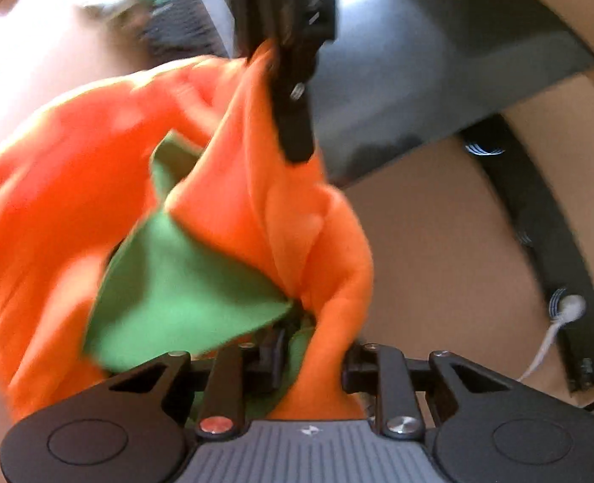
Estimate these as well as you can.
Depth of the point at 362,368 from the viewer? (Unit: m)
0.094 metres.
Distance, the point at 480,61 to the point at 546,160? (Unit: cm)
20.7 centimetres.
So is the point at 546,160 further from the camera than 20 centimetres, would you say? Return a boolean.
True
